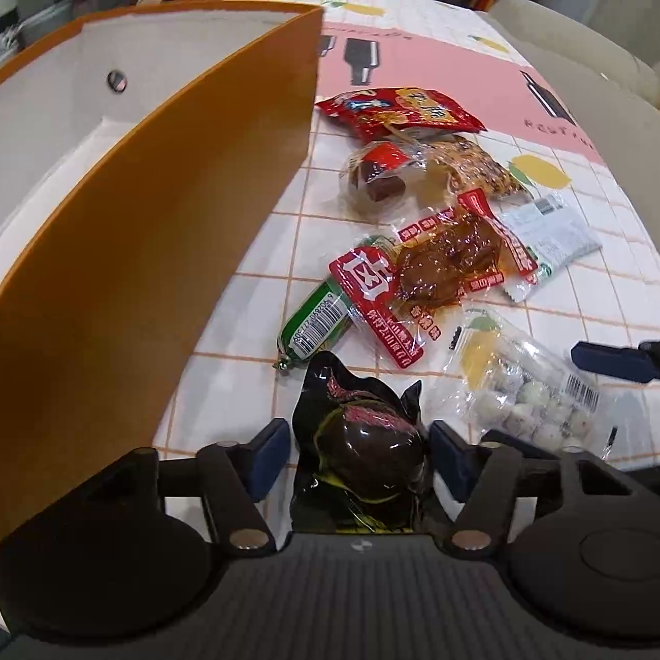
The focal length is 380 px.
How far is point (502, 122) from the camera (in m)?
0.335
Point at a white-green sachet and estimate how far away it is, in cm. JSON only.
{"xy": [548, 239], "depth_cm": 24.0}
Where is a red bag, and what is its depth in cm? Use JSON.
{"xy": [400, 112], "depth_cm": 25.4}
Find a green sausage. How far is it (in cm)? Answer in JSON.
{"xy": [317, 320], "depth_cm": 17.0}
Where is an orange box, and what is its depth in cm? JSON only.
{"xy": [106, 285], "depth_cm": 9.0}
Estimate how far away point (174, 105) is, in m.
0.087
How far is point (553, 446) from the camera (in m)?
0.175
